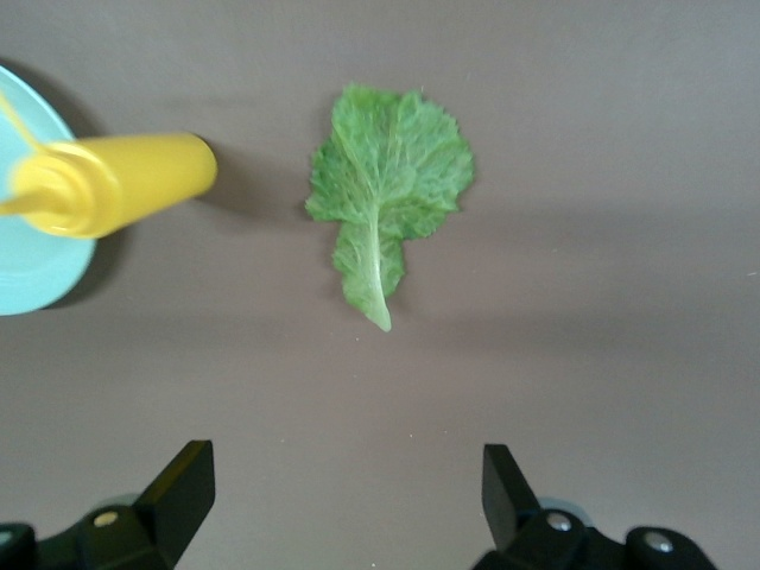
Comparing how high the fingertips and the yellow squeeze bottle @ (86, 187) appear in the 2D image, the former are lower.
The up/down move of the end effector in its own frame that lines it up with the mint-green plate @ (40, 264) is 0.054 metres up.
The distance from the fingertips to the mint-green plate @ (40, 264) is 0.346 metres.
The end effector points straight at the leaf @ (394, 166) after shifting 0.021 metres to the right and 0.126 metres up.
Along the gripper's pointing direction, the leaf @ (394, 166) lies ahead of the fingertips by 0.183 metres.
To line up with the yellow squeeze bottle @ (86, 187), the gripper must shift left.
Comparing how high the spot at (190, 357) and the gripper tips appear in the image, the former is higher.
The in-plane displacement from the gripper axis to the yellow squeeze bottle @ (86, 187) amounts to 0.125 metres to the left and 0.100 metres up.
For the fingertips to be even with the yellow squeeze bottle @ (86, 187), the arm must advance 0.058 metres.
